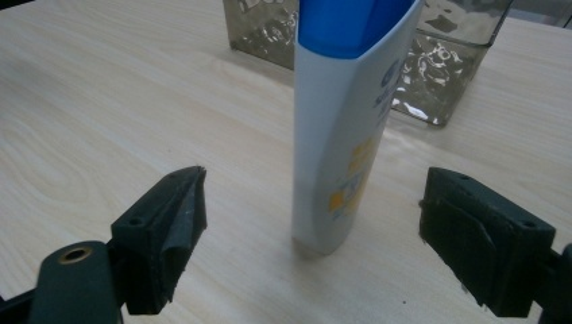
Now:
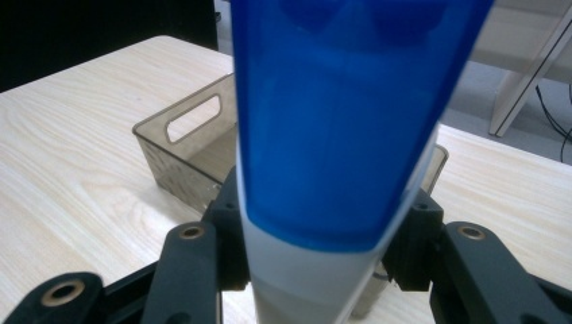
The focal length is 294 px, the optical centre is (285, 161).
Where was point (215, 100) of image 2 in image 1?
out of view
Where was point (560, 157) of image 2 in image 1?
out of view
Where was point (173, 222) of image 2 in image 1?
[251, 71]
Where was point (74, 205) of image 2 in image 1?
[158, 61]
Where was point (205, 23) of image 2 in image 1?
out of view
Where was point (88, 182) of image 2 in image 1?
[166, 48]
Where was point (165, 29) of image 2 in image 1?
out of view
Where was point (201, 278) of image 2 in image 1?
on the gripper
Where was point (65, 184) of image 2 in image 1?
[145, 49]
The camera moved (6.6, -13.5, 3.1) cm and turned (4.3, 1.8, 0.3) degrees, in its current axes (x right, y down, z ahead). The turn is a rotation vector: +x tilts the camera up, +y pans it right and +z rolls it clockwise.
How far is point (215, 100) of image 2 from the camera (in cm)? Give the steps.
Same point in image 1: out of view, so can't triangulate
Estimated depth: about 46.0 cm
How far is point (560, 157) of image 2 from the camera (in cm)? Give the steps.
Same point in image 1: out of view, so can't triangulate
Estimated depth: about 126.4 cm
